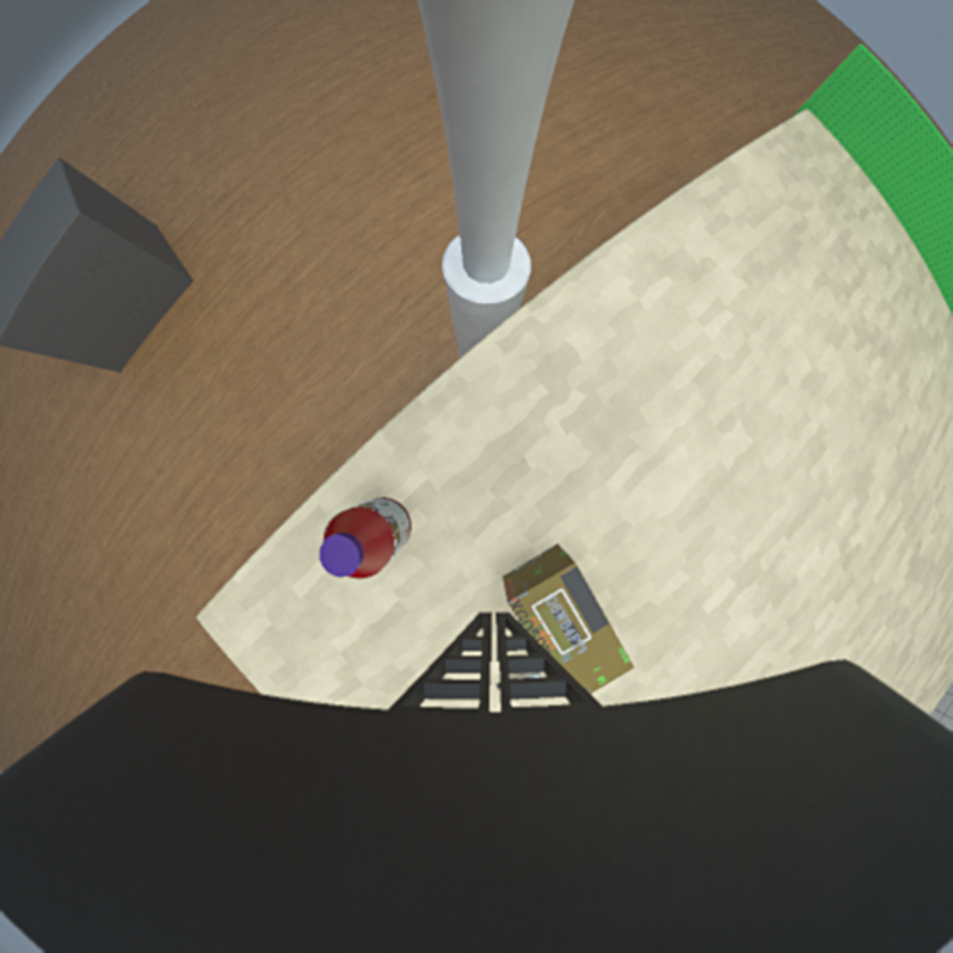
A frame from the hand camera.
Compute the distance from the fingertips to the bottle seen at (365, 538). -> 0.174 metres from the fingertips.
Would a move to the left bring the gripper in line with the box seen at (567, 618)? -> no
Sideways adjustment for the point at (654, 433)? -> That's 0.171 metres right.
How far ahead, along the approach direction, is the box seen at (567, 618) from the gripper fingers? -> About 0.187 metres, forward only.
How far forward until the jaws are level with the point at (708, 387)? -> Still 0.290 metres.
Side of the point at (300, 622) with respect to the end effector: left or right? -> From what I can see, left.
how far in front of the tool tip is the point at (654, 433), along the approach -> 0.285 metres.
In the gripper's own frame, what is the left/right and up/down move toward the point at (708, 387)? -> Needs 0.241 metres right and 0.124 metres up to point at the point at (708, 387).
